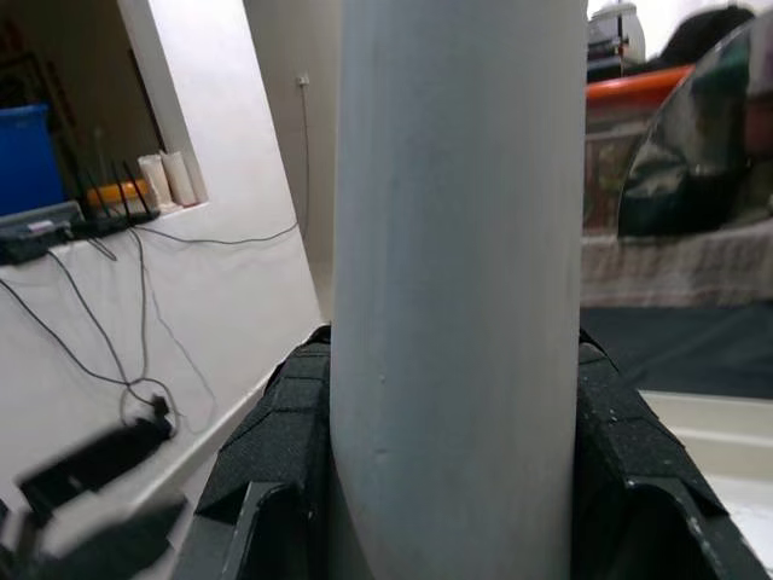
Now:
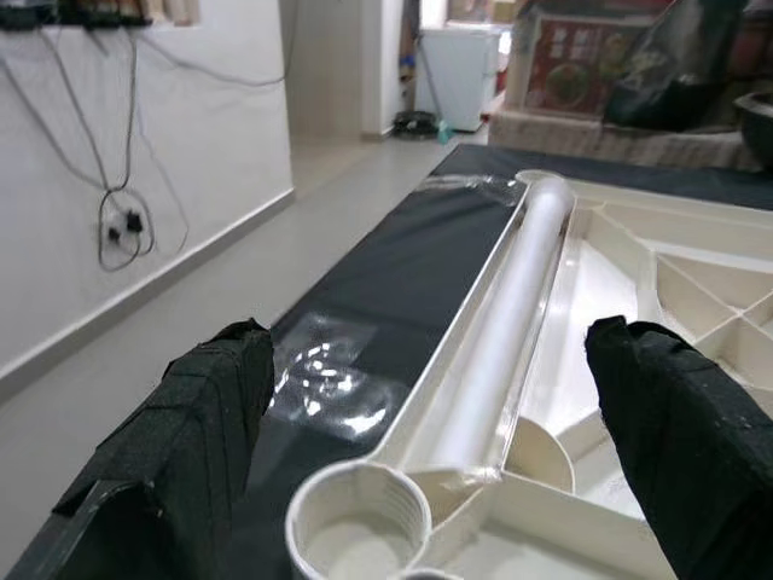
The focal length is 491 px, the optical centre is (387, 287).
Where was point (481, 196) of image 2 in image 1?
hidden
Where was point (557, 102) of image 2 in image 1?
hidden
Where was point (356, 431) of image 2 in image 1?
out of view
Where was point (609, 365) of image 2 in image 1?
on the gripper
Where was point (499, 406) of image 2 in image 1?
out of view
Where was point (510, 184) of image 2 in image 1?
hidden
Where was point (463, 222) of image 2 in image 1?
hidden
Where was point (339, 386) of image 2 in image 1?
out of view
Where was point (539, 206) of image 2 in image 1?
hidden
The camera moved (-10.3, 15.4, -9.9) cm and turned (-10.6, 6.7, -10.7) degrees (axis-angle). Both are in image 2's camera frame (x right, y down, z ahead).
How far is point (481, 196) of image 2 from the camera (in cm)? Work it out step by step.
Match in image 1: hidden, so can't triangulate
Depth by eye ≈ 59.2 cm
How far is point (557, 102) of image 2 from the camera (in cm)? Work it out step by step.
Match in image 1: hidden, so can't triangulate
Depth by eye ≈ 106.4 cm
